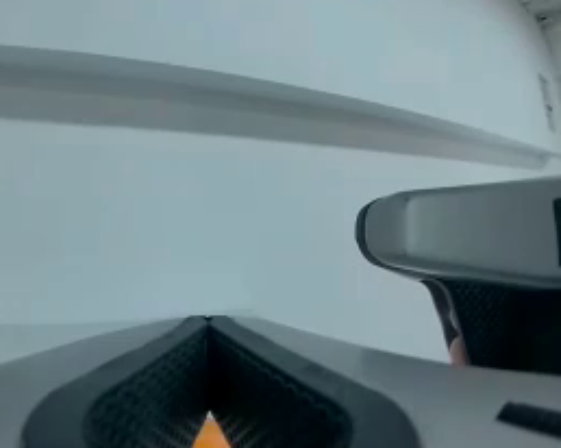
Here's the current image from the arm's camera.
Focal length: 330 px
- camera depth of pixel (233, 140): 109.9 cm
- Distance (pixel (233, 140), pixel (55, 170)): 59.5 cm
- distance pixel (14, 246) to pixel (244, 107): 88.0 cm
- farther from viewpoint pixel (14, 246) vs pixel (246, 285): pixel (246, 285)
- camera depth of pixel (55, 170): 77.7 cm
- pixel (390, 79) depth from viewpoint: 133.8 cm
